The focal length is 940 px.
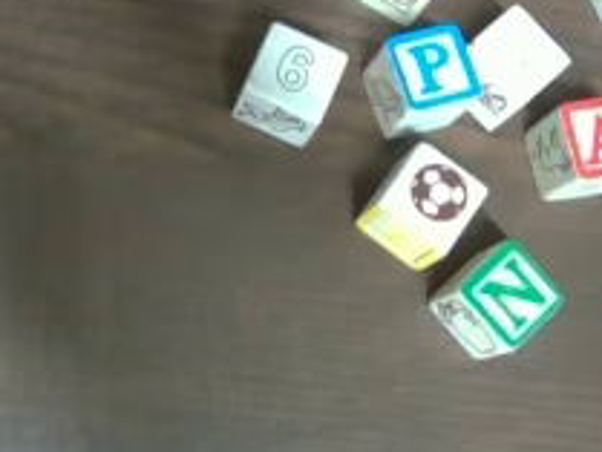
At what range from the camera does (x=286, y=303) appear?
1.129 feet

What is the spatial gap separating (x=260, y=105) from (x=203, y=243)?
5.4 centimetres

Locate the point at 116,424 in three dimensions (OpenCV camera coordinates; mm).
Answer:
(-65, 69, 319)

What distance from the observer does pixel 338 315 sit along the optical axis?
34.8 cm

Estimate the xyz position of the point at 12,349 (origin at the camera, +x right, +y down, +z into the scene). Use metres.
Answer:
(-0.101, 0.043, 0.317)

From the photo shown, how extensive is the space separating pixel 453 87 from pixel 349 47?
5.0cm

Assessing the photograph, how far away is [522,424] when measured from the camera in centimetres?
35.4

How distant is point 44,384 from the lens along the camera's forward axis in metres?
0.316

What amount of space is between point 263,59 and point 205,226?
0.064 metres

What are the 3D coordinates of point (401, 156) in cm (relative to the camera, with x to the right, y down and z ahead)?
(3.7, -2.6, 36.9)

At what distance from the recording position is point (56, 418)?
31.5 centimetres

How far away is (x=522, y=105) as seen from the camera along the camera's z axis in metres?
0.357

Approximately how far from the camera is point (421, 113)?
0.348m

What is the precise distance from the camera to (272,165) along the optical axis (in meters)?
0.356

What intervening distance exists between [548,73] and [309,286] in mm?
118

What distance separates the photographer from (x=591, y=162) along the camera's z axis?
353mm

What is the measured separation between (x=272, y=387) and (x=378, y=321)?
0.047 m
